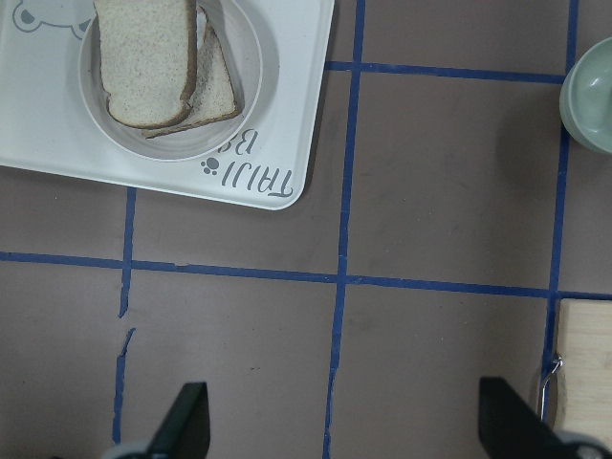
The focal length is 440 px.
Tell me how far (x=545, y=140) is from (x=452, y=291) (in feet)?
0.649

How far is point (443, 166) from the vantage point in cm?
49.6

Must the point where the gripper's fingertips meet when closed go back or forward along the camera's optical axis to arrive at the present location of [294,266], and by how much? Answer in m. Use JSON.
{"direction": "forward", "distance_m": 0.343}

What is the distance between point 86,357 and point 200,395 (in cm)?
44.4

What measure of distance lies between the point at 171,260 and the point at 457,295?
1.071 ft

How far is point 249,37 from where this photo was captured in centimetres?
49.9

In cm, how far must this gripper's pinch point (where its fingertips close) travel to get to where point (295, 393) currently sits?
37.2

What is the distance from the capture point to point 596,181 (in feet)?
1.615

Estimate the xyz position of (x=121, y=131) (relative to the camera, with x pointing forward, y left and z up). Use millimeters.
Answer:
(506, 217, 109)

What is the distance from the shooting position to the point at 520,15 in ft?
1.608

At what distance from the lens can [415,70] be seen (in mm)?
494

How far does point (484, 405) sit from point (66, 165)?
51.1 cm

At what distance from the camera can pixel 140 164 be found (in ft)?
1.655

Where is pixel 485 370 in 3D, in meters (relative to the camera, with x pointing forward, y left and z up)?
(0.500, -0.197, -0.163)

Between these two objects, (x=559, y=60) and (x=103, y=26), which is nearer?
(x=103, y=26)

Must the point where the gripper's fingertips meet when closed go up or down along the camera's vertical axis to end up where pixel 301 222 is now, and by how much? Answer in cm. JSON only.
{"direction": "up", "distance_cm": 6.5}

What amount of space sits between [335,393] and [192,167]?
0.999ft

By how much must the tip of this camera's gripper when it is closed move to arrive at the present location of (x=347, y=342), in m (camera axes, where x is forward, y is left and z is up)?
(0.344, -0.030, -0.072)

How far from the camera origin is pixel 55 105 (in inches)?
19.88

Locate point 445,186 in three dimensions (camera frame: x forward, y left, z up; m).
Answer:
(0.497, -0.150, 0.044)

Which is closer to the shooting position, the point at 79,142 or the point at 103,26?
the point at 103,26

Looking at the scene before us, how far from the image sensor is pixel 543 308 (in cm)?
49.7

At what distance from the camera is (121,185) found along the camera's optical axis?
500mm

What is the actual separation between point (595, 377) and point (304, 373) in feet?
1.047
